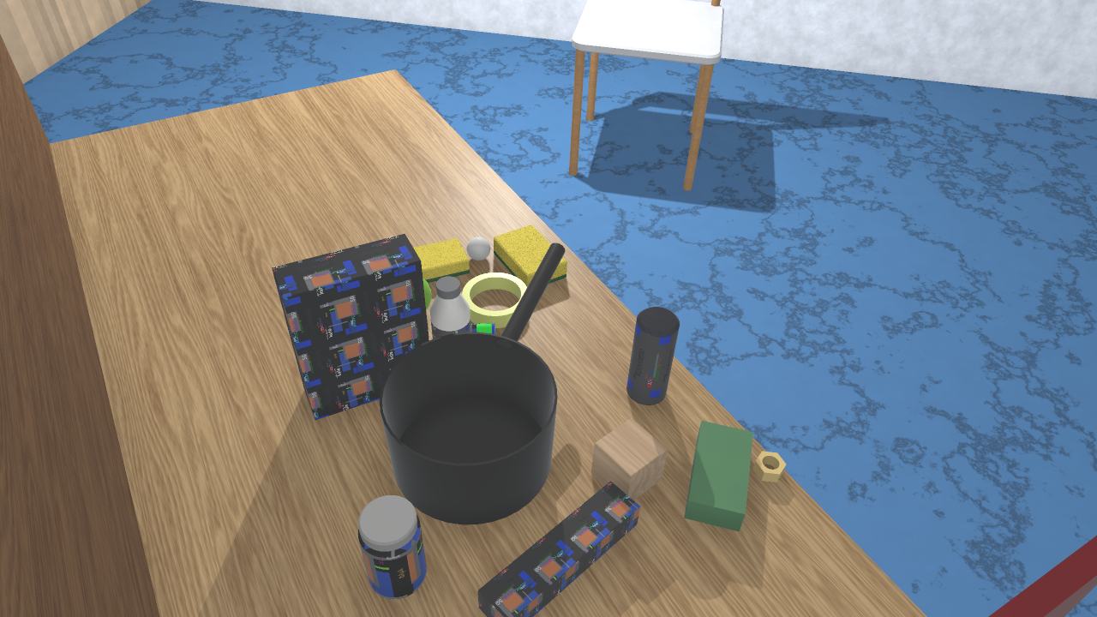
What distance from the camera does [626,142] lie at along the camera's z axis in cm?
275.9

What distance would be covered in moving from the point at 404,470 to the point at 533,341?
0.31m

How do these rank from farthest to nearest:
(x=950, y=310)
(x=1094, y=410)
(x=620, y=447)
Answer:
(x=950, y=310)
(x=1094, y=410)
(x=620, y=447)

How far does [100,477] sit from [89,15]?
317.3cm

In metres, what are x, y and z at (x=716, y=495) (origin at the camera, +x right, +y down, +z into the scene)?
(0.190, 0.213, 0.884)

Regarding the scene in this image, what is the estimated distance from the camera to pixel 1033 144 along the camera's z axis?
2.84 meters

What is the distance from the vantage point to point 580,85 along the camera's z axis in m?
2.37

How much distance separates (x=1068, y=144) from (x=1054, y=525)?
1806 mm

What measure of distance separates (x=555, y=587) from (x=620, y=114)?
234.9cm

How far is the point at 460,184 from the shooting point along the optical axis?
1.40 m

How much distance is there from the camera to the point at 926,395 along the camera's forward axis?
75.02 inches

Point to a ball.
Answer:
[478, 248]

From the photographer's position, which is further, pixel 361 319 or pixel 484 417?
pixel 484 417

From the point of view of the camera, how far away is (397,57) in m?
3.21

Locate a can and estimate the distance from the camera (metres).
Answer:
(652, 355), 0.960 metres

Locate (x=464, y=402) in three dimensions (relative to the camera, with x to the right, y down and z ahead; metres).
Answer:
(-0.110, 0.122, 1.016)

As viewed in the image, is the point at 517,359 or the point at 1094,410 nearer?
the point at 517,359

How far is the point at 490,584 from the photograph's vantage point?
31.19 inches

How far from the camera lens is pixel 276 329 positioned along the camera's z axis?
1112mm
